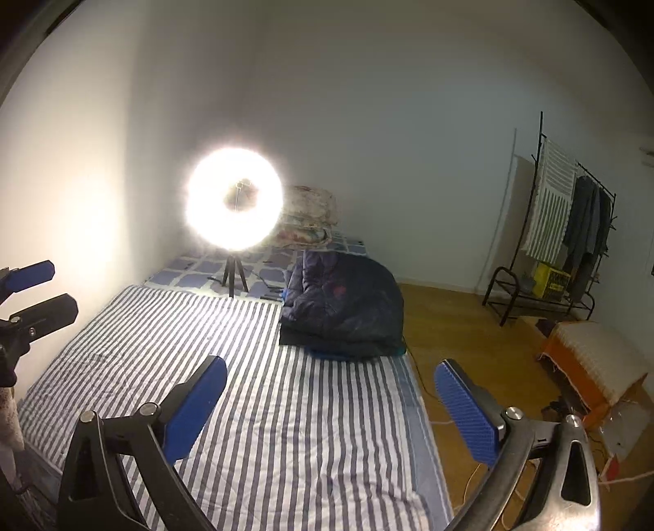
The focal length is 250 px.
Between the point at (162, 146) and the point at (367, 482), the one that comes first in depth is the point at (367, 482).
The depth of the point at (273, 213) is 28.8 inches.
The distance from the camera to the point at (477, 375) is 40.8 inches.
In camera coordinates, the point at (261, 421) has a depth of 15.7 inches.
